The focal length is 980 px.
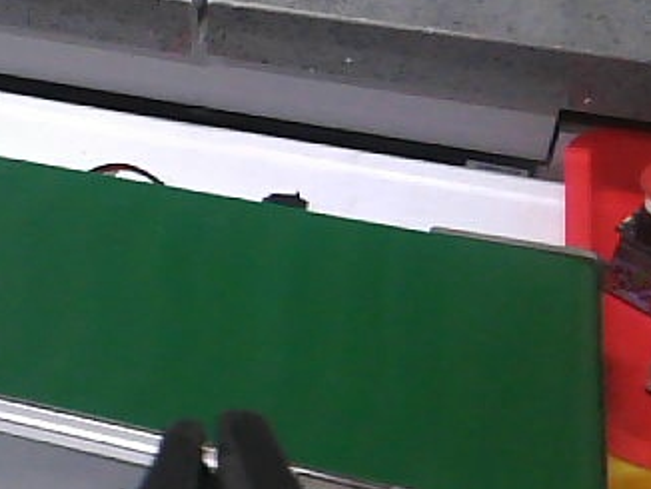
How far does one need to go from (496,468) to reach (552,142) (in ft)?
0.97

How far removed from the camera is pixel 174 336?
411 millimetres

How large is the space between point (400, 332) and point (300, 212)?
0.09 metres

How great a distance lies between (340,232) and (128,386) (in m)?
0.13

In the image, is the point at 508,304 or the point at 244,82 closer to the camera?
the point at 508,304

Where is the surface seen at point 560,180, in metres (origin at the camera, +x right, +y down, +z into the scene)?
(0.145, -0.040, 0.636)

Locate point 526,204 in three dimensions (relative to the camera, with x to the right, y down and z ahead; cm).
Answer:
(12.0, -2.4, 61.4)

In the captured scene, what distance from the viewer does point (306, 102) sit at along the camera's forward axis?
636 mm

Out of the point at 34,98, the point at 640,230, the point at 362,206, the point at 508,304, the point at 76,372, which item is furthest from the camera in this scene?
the point at 34,98

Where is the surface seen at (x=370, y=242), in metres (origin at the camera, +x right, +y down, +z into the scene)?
(0.021, -0.001, 0.466)

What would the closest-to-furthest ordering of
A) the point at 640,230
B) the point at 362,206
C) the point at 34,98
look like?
the point at 640,230
the point at 362,206
the point at 34,98

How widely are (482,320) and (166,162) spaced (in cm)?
26.4

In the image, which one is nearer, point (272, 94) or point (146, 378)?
point (146, 378)

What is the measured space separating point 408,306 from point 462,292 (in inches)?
1.03

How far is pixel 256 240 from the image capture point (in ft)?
1.51

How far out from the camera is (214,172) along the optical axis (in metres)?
0.61

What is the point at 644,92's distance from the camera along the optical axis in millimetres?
575

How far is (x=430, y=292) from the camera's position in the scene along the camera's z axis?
444mm

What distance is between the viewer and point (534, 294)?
447 millimetres

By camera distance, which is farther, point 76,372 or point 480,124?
point 480,124

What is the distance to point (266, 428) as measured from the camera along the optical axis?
110mm

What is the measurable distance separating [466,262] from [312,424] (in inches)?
4.71

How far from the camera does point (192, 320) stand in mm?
419
